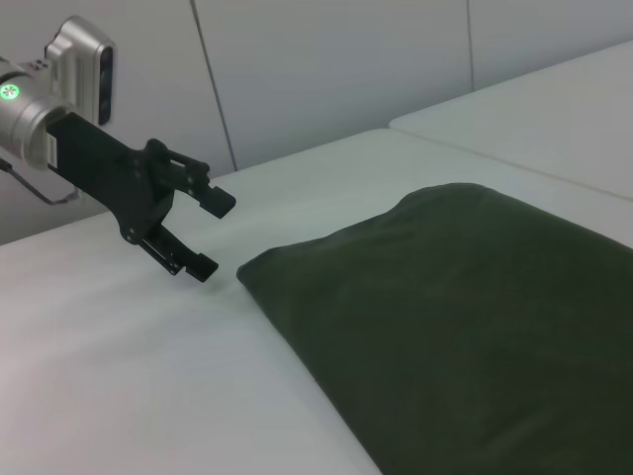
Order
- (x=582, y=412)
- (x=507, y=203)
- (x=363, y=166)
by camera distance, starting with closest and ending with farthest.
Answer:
(x=582, y=412), (x=507, y=203), (x=363, y=166)

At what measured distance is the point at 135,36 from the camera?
73.2 centimetres

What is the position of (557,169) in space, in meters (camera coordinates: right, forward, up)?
(0.231, 0.595, 0.068)

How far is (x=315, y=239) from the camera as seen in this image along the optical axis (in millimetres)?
547

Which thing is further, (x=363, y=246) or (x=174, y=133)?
(x=174, y=133)

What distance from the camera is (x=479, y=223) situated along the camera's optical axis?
1.656ft

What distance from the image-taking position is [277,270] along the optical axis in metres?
0.505

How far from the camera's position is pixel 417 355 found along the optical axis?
1.196 feet

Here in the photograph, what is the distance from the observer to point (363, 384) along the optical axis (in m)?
0.351

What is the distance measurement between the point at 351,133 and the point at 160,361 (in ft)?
1.818

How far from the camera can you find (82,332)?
0.478 meters

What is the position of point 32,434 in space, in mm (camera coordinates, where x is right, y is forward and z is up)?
(-179, 373, -121)

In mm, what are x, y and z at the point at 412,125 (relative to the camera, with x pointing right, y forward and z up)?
(125, 835, 158)

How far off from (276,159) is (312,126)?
0.296 feet

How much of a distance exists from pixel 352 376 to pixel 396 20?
0.645 m

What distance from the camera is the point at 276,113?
833mm

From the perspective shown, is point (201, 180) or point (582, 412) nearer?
point (582, 412)

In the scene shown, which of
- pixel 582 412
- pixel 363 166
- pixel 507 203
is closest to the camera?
pixel 582 412

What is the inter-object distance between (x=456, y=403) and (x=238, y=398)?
13.0cm

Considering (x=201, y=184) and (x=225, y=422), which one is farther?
(x=201, y=184)

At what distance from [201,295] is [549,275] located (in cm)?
27.1

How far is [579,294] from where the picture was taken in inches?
15.48

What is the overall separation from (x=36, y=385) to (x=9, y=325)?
117 mm
